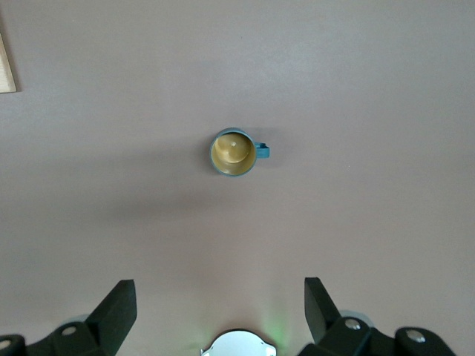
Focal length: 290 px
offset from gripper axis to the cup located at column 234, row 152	right 0.006 m, then up 0.065 m
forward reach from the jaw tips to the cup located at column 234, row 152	0.427 m
